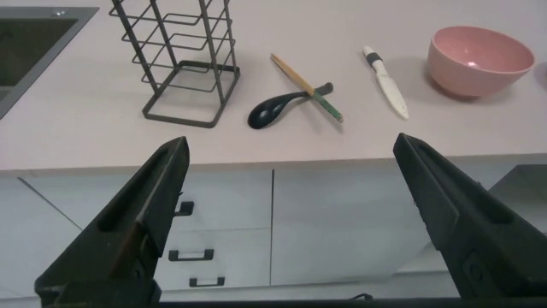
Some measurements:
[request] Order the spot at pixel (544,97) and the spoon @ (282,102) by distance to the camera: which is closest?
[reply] the spoon @ (282,102)
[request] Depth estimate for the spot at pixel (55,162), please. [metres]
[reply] 0.381 metres
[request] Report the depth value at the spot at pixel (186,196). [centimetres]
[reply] 48.1 centimetres
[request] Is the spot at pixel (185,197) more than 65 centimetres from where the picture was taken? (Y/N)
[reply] N
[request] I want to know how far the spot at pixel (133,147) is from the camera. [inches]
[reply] 15.6 inches
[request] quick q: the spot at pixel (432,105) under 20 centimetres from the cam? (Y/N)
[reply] N
